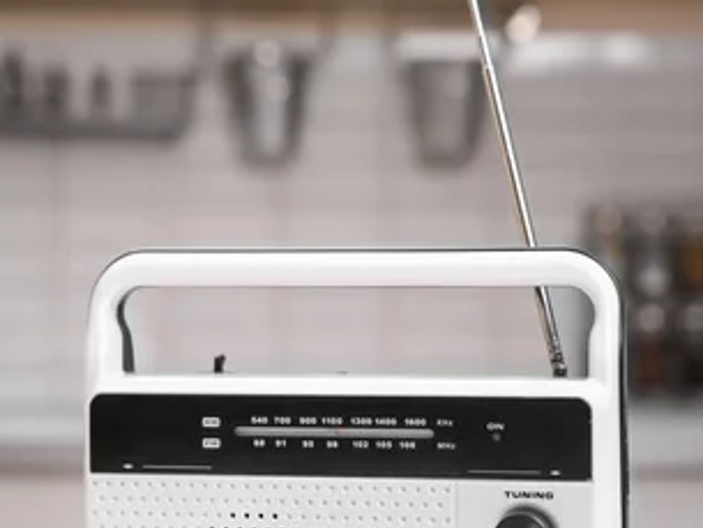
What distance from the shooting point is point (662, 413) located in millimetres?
2589

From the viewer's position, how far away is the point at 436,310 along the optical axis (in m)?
2.89

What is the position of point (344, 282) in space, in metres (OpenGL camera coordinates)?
(0.00, -0.01, -0.88)

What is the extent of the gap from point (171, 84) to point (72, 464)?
80 cm

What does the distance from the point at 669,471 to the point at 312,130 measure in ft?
2.98

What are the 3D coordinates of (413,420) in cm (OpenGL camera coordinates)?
(3, -8, -88)

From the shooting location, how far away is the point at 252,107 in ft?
9.35

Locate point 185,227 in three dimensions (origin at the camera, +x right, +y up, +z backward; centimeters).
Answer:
(-27, 6, -289)

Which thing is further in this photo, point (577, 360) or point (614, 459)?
point (577, 360)

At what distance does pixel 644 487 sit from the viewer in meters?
2.30

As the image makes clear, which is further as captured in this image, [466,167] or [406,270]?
[466,167]

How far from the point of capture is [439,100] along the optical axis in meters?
2.86

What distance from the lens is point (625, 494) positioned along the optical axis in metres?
0.87

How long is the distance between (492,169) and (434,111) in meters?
0.14

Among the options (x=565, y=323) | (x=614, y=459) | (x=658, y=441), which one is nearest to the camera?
(x=614, y=459)

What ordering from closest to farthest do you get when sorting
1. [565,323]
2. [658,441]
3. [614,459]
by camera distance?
[614,459]
[658,441]
[565,323]

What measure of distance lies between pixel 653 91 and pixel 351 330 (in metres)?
0.64

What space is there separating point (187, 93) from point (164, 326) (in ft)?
1.26

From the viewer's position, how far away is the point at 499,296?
114 inches

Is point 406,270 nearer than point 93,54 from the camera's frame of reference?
Yes

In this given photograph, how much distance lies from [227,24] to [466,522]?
2.10m

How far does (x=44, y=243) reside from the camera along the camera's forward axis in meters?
2.90

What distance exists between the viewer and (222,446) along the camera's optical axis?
90 centimetres
